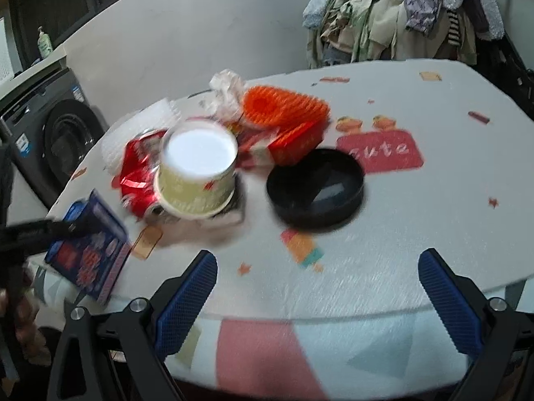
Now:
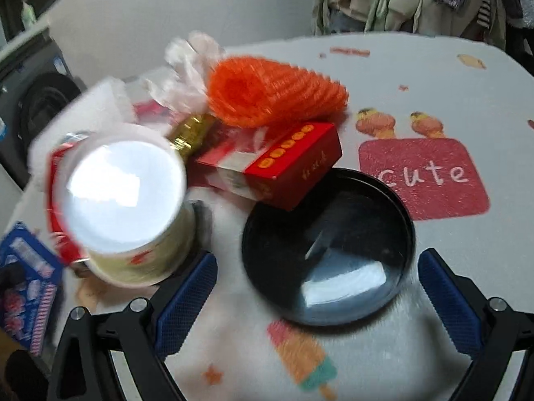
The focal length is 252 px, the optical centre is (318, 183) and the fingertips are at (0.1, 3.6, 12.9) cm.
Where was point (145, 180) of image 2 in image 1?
[214, 147]
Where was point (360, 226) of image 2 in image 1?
[334, 174]
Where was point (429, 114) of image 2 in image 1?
[387, 116]
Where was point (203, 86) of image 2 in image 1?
[237, 103]
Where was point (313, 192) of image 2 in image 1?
[306, 158]
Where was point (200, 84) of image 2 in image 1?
[234, 102]
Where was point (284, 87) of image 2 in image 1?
[288, 102]
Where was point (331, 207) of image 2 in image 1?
[318, 170]
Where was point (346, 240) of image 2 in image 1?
[327, 184]
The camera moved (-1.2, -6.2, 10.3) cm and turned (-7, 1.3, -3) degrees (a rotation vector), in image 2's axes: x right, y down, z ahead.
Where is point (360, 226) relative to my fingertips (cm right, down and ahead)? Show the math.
Match in image 1: (334, 174)
Lens distortion: small
With the camera's turn undone = (334, 174) rotated by (7, -1.3, 3) degrees = (330, 144)
Shift in y = 144 - 226 = -82 px
Pixels from centre = 144 - 183 = -39 px
Depth = (focal length * move down - pixels from centre * move ahead) / shift = (252 * (-6.2) - (-39) * 10.3) / (-82) = (-1562.4 - (-401.7)) / (-82) = -1160.7 / (-82) = 14.2 cm
Right of the camera = (x - centre x) * depth / focal length = (360 - 318) * 14.2 / 252 = 2.4 cm
Down from the camera = (y - centre y) * depth / focal length = (226 - 183) * 14.2 / 252 = 2.4 cm
From the fingertips = (right, down, depth) - fingertips = (2.4, 2.4, 14.2) - (0.1, 3.6, 12.9) = (2.3, -1.2, 1.3) cm
Would closing now pinch that exact spot? maybe
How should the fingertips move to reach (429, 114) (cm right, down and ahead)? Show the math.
Match in image 1: (387, 116)
Lens distortion: too large to triangulate
Estimated depth ≈ 21.7 cm
Right of the camera ≈ 10.6 cm
Down from the camera ≈ -6.5 cm
From the fingertips = (right, down, depth) - fingertips = (10.6, -6.5, 21.7) - (0.1, 3.6, 12.9) = (10.5, -10.1, 8.8) cm
Would closing now pinch that exact spot? no
